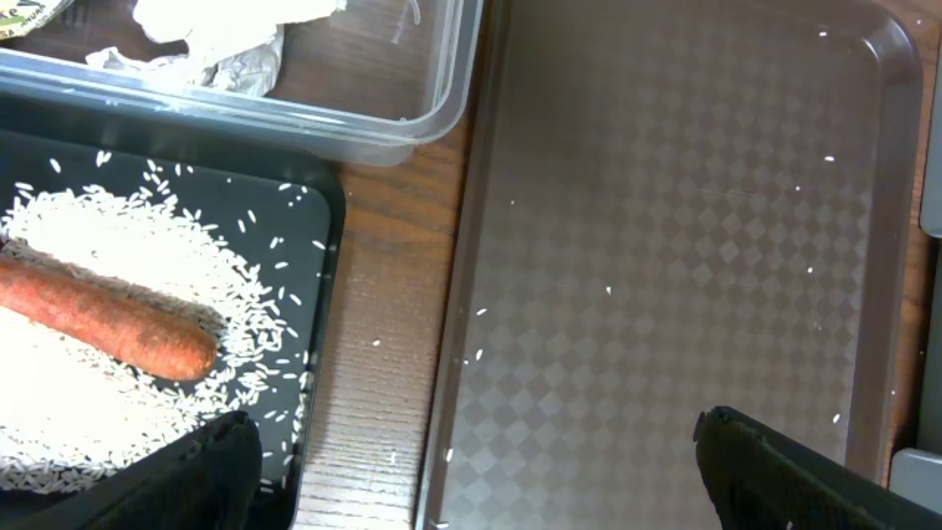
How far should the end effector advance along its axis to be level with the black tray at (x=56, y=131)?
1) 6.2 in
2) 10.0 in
1
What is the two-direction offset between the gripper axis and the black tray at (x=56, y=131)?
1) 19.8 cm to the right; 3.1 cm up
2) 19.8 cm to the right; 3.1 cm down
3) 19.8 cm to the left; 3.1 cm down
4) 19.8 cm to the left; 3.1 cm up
4
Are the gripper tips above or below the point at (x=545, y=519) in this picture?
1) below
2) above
2
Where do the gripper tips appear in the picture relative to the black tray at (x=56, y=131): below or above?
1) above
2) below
2
